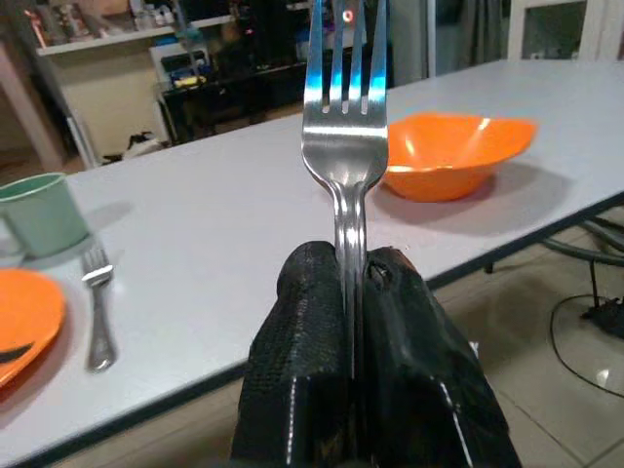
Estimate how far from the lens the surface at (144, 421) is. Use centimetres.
25.6 cm
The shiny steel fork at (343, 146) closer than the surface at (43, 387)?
Yes
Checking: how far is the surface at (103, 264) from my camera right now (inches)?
16.7 in
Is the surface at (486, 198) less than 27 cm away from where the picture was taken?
No
